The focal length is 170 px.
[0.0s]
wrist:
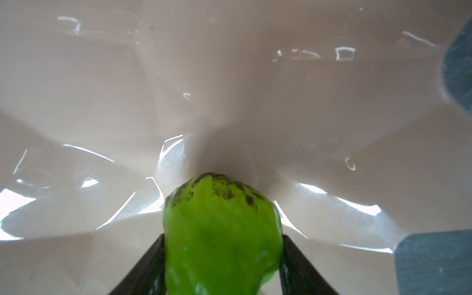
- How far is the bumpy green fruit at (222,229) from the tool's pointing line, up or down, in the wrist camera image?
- The up/down move of the end effector in its own frame that lines it up with the bumpy green fruit at (222,229) is 2.4 centimetres up.
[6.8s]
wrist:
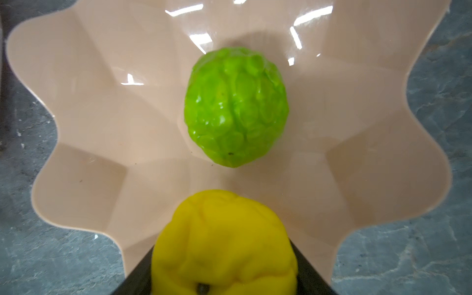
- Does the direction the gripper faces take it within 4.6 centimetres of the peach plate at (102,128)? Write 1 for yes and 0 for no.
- 0
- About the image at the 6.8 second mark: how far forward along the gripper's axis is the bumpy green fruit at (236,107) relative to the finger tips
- Counting only the direction the gripper points, the bumpy green fruit at (236,107) is ahead of the jaw tips by 3.1 centimetres.
